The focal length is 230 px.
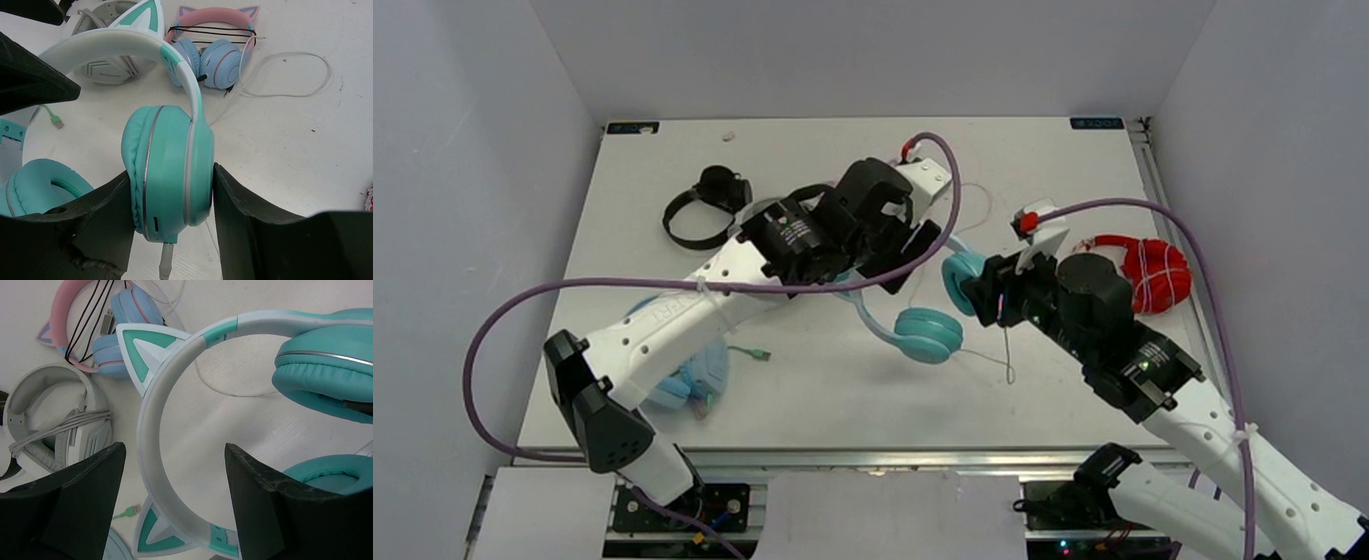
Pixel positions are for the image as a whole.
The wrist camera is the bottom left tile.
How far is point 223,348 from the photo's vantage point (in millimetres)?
378

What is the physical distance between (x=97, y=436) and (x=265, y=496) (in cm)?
31.7

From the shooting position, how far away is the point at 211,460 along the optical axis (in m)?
0.40

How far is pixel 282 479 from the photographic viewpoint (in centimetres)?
8.5

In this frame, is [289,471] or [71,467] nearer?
[71,467]

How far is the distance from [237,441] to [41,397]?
14.62 inches

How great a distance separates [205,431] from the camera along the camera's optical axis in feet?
1.29

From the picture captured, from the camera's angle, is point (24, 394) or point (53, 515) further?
point (24, 394)

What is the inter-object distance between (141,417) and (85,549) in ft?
0.28

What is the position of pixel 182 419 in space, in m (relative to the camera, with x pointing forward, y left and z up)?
(0.397, -0.001, 0.005)

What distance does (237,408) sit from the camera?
0.38 metres

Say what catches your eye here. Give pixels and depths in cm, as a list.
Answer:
- green plug (131, 511): 41.7 cm
- white headband (150, 431): 16.0 cm

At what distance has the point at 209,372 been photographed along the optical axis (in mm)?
385

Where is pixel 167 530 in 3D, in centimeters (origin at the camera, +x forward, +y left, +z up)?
(18.1, 1.1, -8.6)

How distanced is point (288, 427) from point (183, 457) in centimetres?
18.2

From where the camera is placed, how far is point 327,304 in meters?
0.35

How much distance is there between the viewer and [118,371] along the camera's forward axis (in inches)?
13.41
